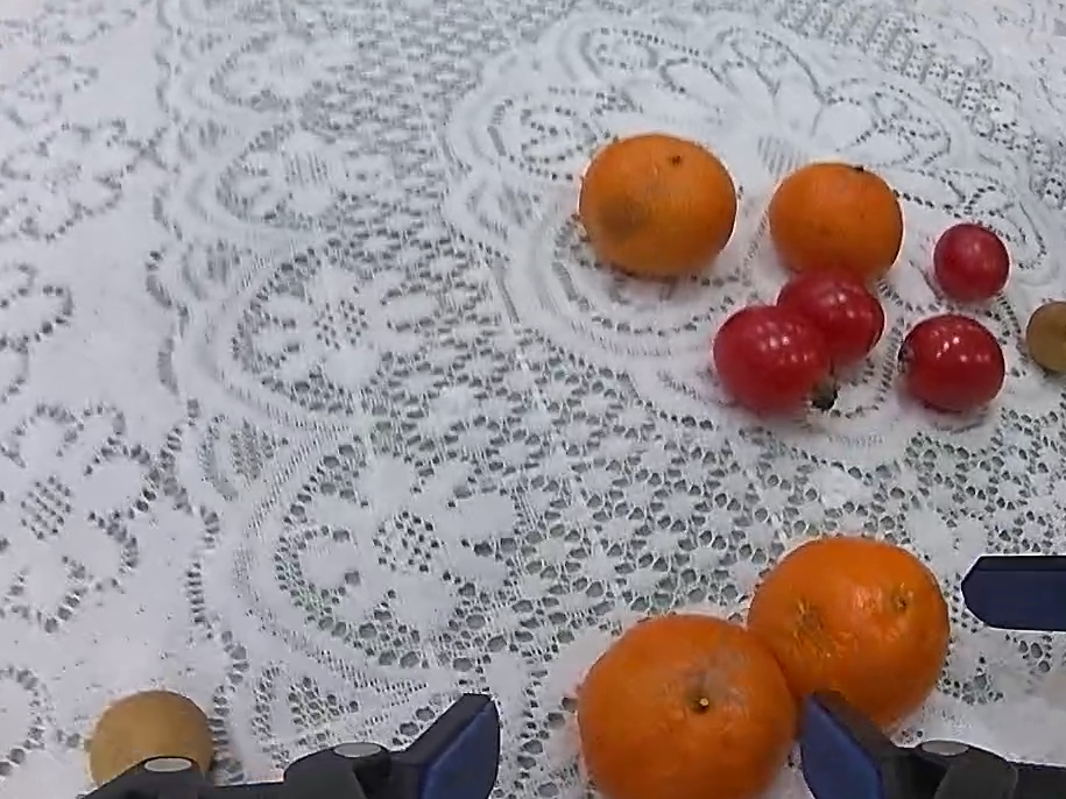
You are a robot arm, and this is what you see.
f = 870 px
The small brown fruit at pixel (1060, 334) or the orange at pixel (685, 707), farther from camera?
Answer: The small brown fruit.
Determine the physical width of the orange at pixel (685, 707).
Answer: Approximately 4.3 cm.
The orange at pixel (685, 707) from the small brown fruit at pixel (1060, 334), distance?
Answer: Approximately 20.2 cm.
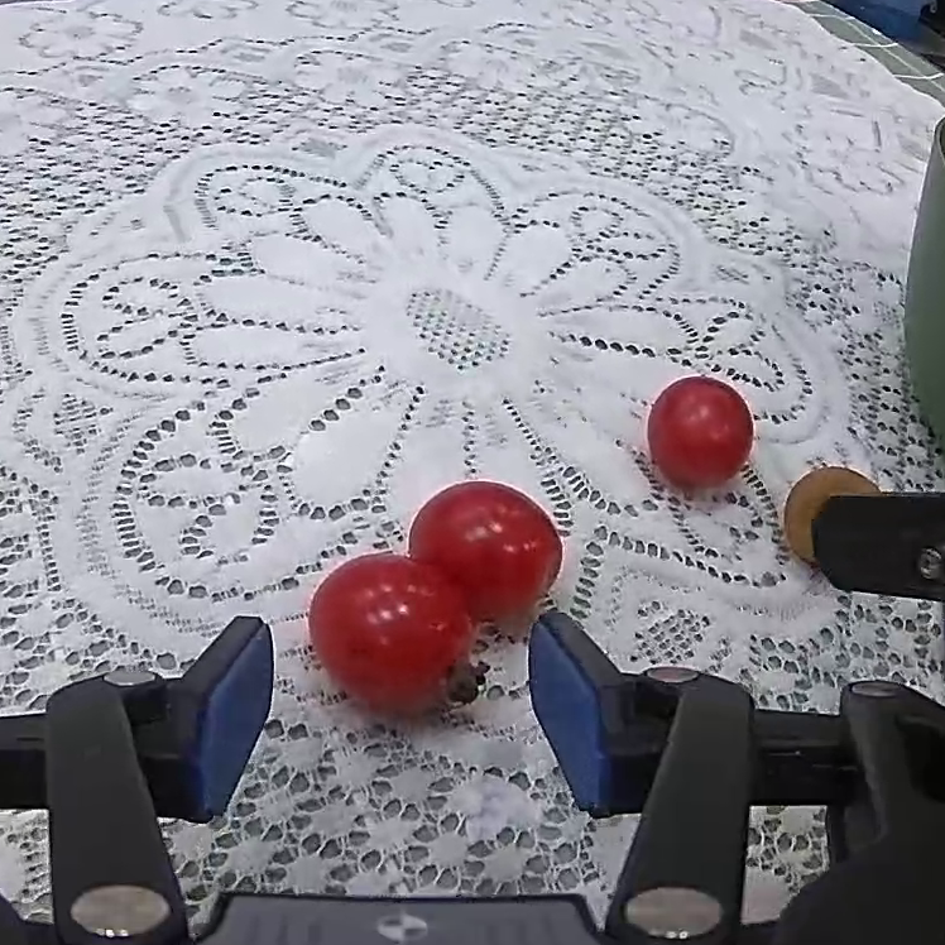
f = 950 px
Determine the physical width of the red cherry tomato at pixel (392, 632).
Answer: Approximately 3.1 cm.
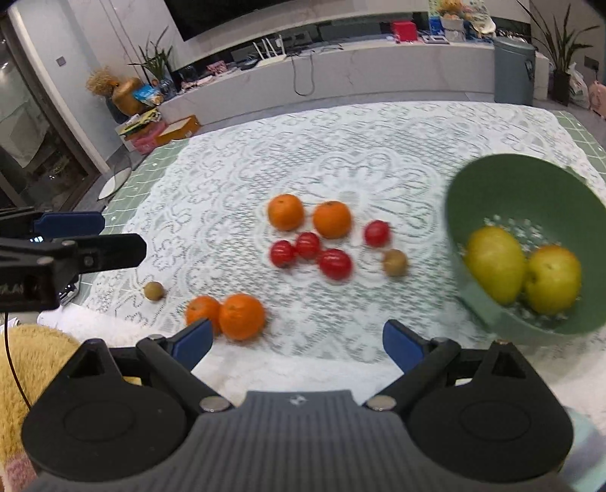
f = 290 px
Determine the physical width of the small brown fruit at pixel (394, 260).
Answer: Approximately 2.5 cm.
